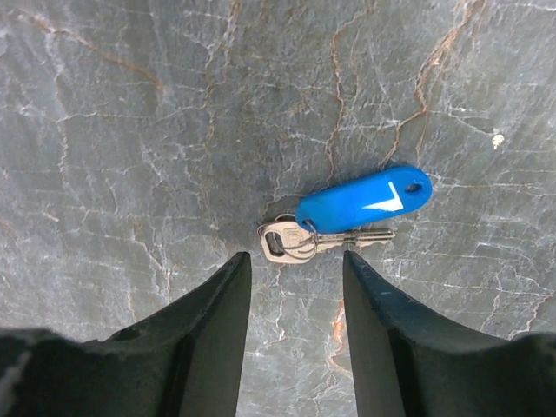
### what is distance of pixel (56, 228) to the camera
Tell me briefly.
Roughly 17.0 cm from the viewpoint.

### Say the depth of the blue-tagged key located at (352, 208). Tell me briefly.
Depth: 12.7 cm.

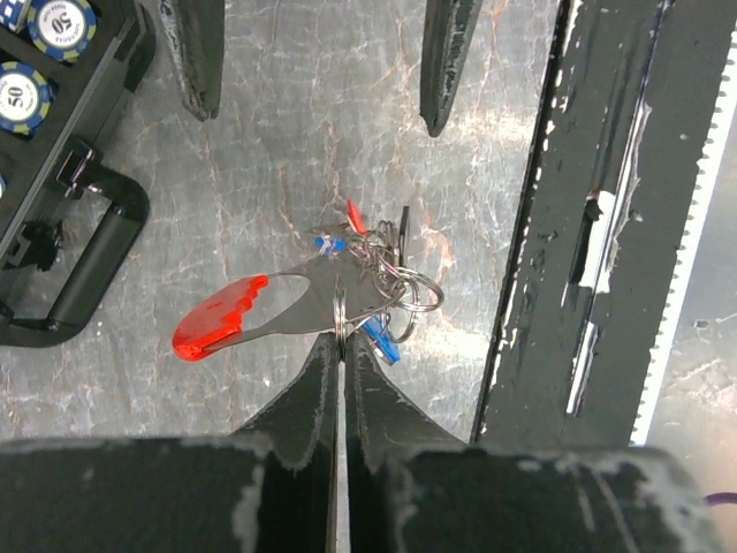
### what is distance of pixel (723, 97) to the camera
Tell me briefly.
Roughly 35.6 cm from the viewpoint.

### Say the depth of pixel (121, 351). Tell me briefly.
Depth: 36.6 cm.

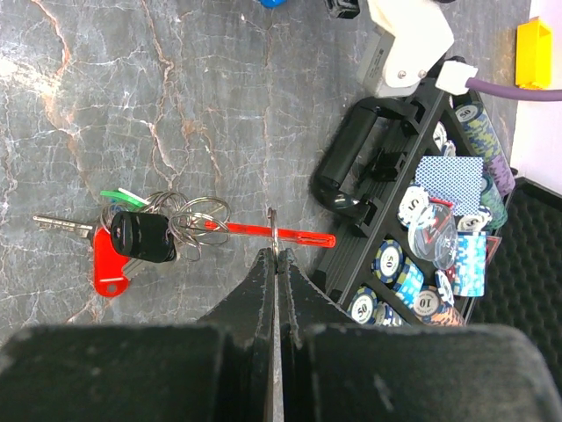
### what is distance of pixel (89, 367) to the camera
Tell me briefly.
Roughly 3.1 cm from the viewpoint.

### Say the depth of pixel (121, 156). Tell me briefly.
Depth: 25.6 cm.

